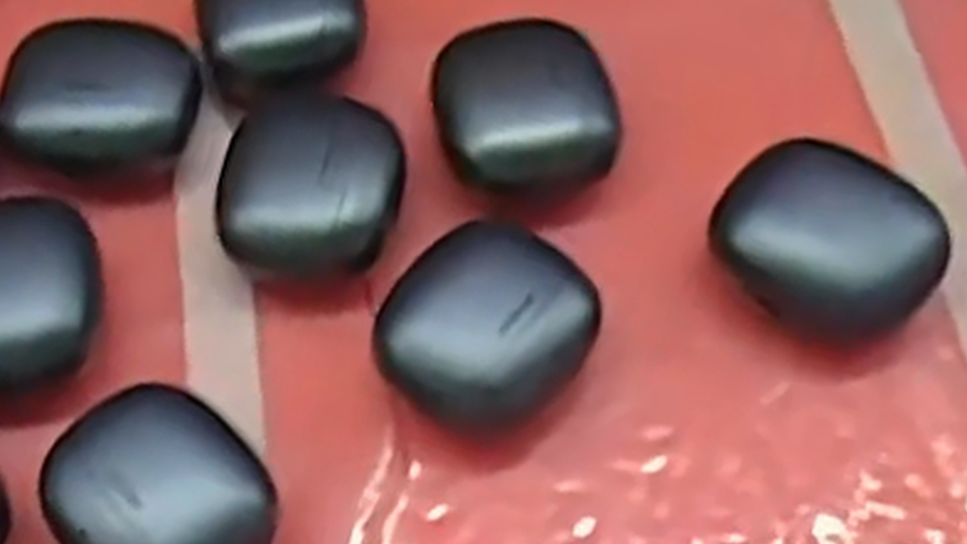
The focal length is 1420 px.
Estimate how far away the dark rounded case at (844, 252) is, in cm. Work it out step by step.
Endpoints: (752, 160), (910, 318)
Actual size ≈ 5.9 cm
Size in the image = √((910 - 752)² + (318 - 160)²) = 223 px
Distance from the camera = focal length · actual size / size in the image = 1420 · 5.9 / 223 = 37.6 cm
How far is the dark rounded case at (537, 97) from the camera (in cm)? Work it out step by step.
Endpoints: (432, 107), (618, 107)
Actual size ≈ 5.3 cm
Size in the image = 618 - 432 = 186 px
Distance from the camera = focal length · actual size / size in the image = 1420 · 5.3 / 186 = 40.5 cm
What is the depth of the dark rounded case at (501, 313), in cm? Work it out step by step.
Endpoints: (558, 249), (419, 409)
Actual size ≈ 5.5 cm
Size in the image = √((558 - 419)² + (409 - 249)²) = 212 px
Distance from the camera = focal length · actual size / size in the image = 1420 · 5.5 / 212 = 36.8 cm
